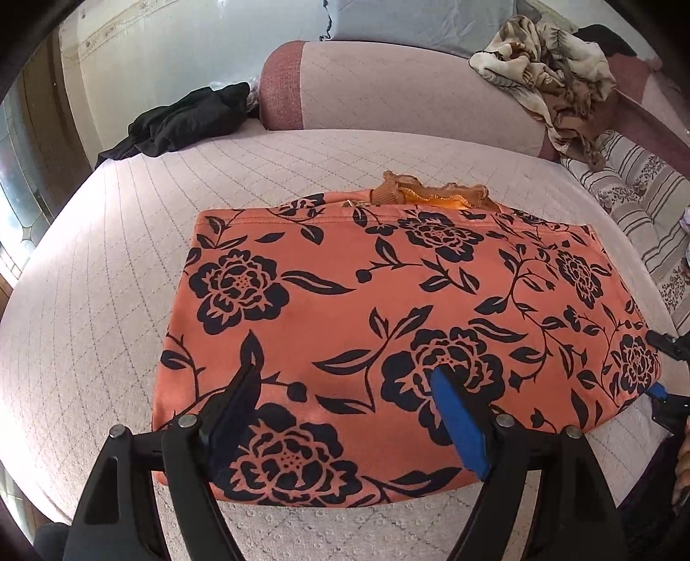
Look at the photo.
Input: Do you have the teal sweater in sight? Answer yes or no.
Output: no
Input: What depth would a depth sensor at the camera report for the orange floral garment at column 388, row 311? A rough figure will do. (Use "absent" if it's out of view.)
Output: 171 mm
